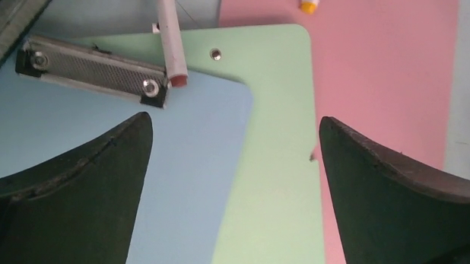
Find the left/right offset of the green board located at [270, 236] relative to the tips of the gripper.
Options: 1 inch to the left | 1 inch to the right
1 inch to the right
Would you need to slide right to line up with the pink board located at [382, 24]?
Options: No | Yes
Yes
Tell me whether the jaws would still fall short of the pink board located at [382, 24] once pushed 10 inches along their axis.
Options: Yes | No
No
